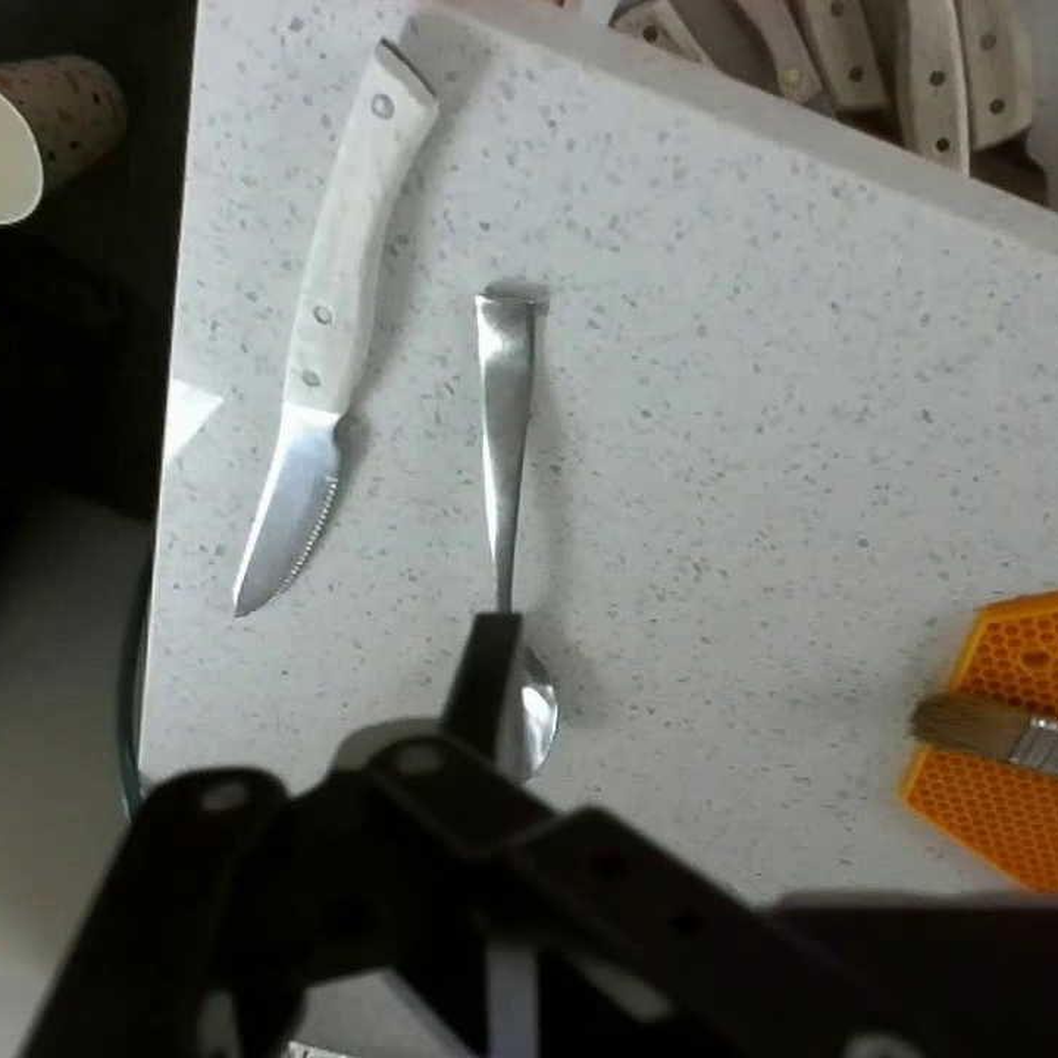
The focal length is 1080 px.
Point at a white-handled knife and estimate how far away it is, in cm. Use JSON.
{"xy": [391, 115], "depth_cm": 27.9}
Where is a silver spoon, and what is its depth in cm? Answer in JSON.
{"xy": [509, 313], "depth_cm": 32.2}
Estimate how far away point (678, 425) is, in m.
0.34
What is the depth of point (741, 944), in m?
0.08
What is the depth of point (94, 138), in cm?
67.8
